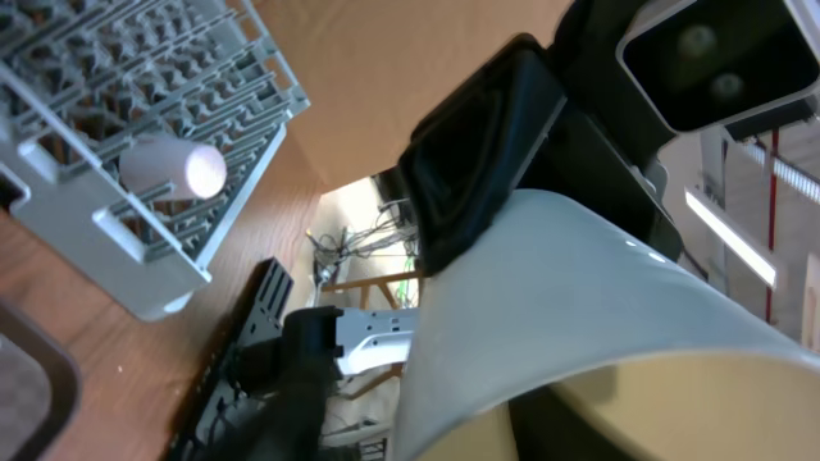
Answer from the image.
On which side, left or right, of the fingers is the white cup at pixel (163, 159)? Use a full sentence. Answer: To grasp the white cup at pixel (163, 159), the jaws have to slide left.
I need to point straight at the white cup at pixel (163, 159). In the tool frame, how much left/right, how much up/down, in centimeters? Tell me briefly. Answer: You'd move 25.9 cm to the left and 5.0 cm down.
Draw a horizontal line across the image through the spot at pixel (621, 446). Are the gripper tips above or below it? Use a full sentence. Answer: The gripper tips appear above the spot at pixel (621, 446) in the image.
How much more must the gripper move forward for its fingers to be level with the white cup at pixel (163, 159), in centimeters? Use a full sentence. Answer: Depth-wise, along the approach, the white cup at pixel (163, 159) lies in front of the fingers by 34.6 cm.
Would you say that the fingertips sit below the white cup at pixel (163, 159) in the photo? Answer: Yes.
